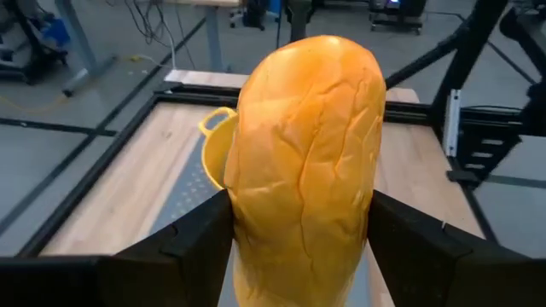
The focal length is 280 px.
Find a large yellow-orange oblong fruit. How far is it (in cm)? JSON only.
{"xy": [304, 150], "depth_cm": 8.3}
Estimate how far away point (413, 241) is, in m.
0.07
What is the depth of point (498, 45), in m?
3.26
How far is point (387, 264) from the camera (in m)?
0.09
